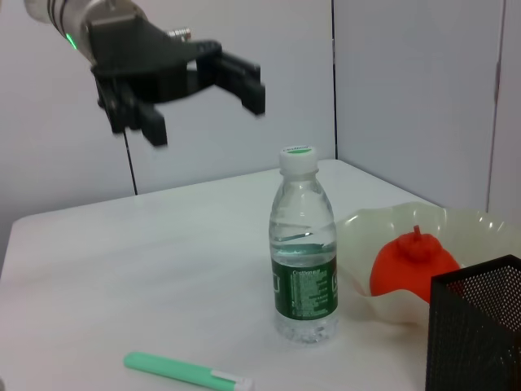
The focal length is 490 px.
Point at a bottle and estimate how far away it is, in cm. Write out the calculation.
Position in the image: (303, 253)
Opposite edges: (300, 146), (305, 341)
Size in pixels = √((305 − 300)² + (341 − 146)²) = 195 px
Real size ≈ 17.6 cm
Depth = focal length × real size ÷ size in pixels = 490 × 17.6 ÷ 195 = 44.2 cm
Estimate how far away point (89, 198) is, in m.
0.857
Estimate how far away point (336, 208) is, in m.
0.748
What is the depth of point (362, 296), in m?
0.438
